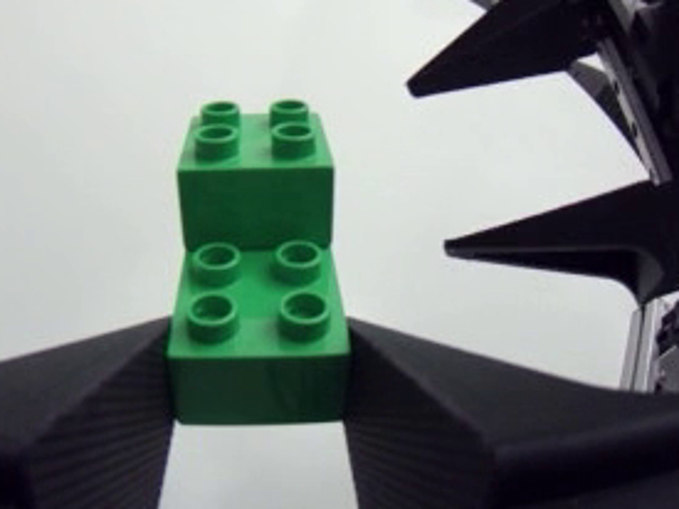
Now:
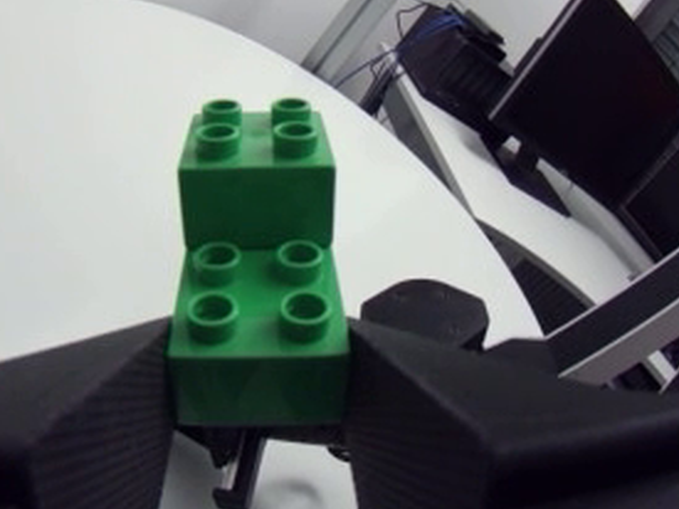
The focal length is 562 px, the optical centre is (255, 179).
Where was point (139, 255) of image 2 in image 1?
hidden
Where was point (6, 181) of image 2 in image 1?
[54, 130]
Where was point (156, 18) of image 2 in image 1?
out of view
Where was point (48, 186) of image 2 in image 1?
[97, 122]
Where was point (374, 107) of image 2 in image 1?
out of view
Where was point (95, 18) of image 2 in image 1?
out of view
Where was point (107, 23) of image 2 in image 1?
out of view
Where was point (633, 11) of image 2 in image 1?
out of view
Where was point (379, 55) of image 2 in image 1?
out of view
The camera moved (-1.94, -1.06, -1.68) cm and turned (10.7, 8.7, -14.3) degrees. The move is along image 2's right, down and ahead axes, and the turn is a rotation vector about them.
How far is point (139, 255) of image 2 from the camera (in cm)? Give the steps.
Same point in image 1: hidden, so can't triangulate
Depth by eye: about 47.7 cm
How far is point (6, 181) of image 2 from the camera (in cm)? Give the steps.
Same point in image 1: (54, 130)
Lens distortion: too large to triangulate
Depth by eye: about 44.8 cm
